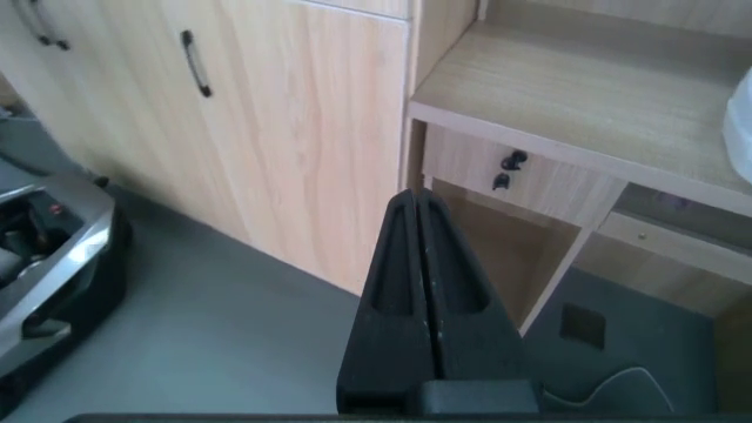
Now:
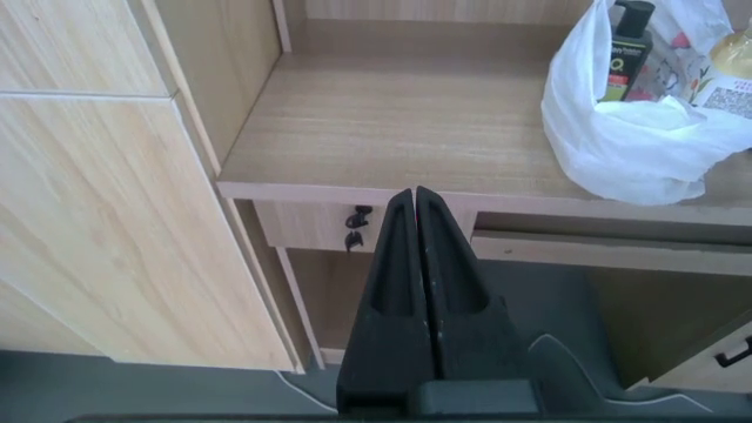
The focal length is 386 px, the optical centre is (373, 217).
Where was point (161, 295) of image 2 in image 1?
[318, 196]
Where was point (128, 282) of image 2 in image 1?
[299, 177]
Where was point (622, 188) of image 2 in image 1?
out of view
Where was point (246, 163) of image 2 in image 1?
[433, 94]
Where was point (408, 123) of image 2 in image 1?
[579, 96]
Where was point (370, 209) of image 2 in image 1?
[525, 157]
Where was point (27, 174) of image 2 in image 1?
[277, 65]
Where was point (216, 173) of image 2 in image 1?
[409, 95]
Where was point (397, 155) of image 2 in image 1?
[565, 117]
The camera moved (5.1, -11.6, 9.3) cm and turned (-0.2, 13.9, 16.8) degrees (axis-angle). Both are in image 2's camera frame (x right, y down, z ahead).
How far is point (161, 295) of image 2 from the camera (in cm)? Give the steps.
Same point in image 1: (318, 196)
Lens distortion: small
Without the rotation = (318, 196) rotated by (0.2, -13.9, -16.8) degrees = (214, 225)
Parallax in y = 225 - 295 = -70 px
Pixels from centre = 225 - 217 = 8 px
Depth = (focal length * move down - pixels from centre * move ahead) / parallax = (386 * (-11.6) - 8 * 9.3) / (-70) = (-4477.6 - 74.4) / (-70) = -4552 / (-70) = 65.0 cm
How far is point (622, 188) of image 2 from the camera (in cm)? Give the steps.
Same point in image 1: out of view, so can't triangulate
Estimated depth ≈ 42.0 cm
